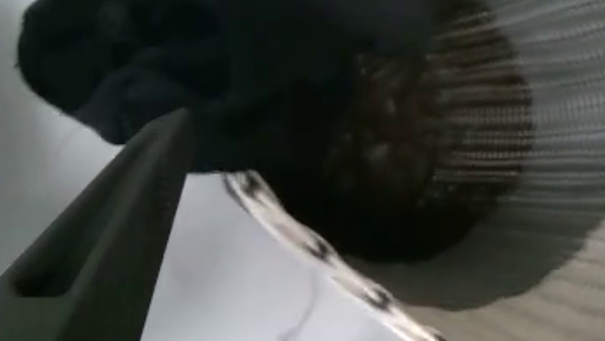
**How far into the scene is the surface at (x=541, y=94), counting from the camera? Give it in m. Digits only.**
0.651

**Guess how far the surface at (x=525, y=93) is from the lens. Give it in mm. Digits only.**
664

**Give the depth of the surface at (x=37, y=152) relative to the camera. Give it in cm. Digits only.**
65.1

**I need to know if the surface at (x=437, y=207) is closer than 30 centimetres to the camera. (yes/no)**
No

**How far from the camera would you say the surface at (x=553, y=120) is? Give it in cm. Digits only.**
65.5

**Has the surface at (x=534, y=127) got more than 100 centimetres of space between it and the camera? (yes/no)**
No

